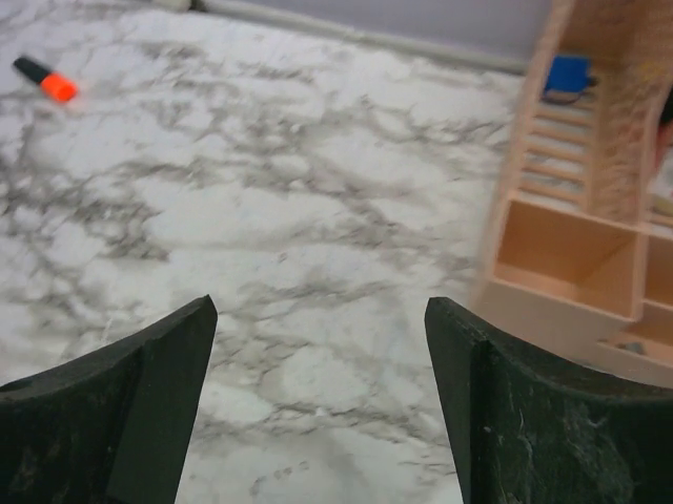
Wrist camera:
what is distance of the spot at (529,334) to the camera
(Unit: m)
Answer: 0.296 m
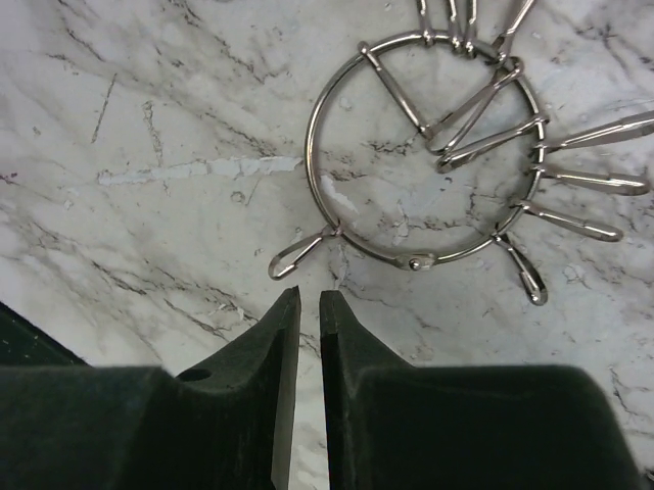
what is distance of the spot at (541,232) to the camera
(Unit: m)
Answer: 0.149 m
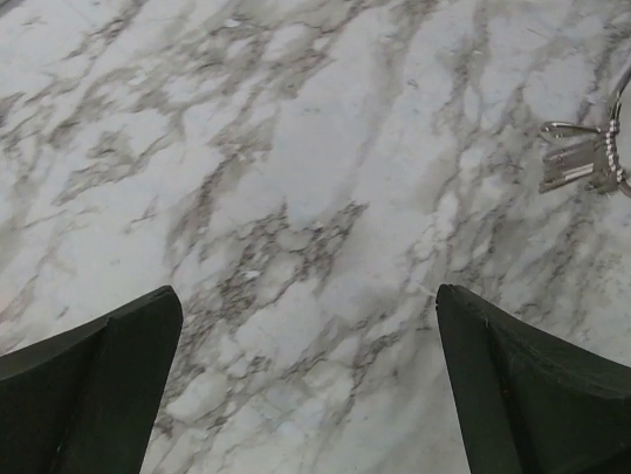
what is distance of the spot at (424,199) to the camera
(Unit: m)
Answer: 0.316 m
